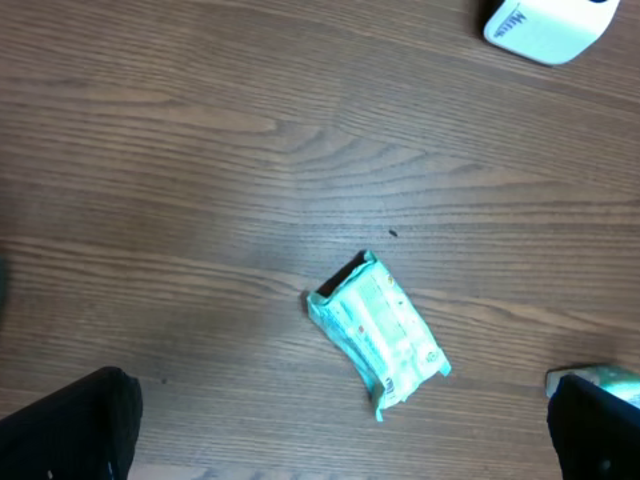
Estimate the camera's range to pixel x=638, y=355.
~40.5 cm
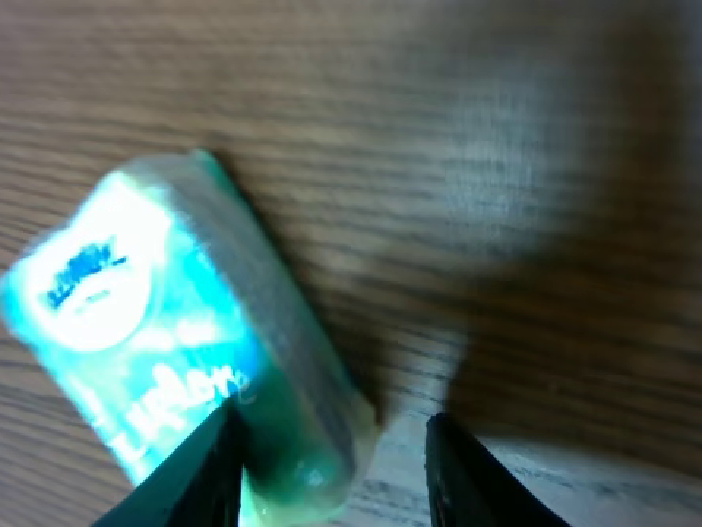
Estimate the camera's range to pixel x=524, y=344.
~8.8 cm
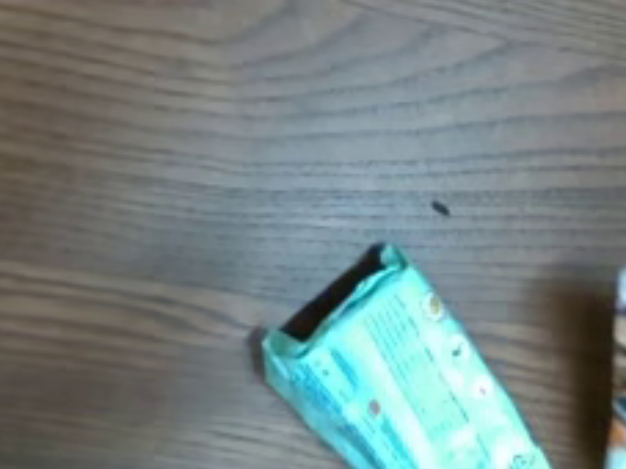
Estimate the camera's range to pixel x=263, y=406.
~35.9 cm
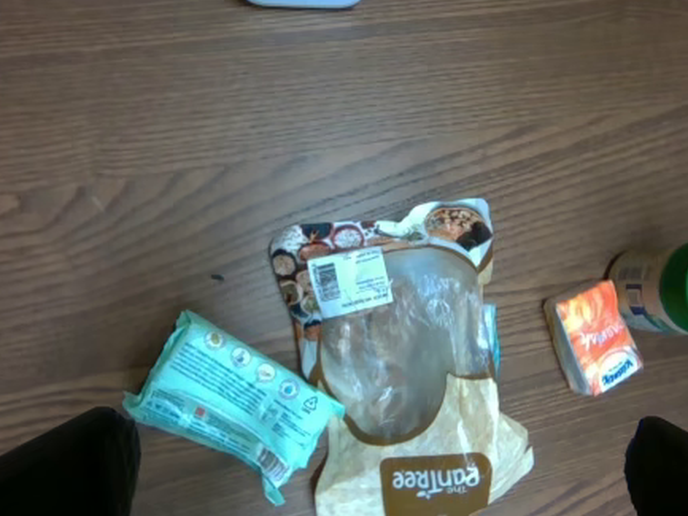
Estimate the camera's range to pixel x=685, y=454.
~7.6 cm
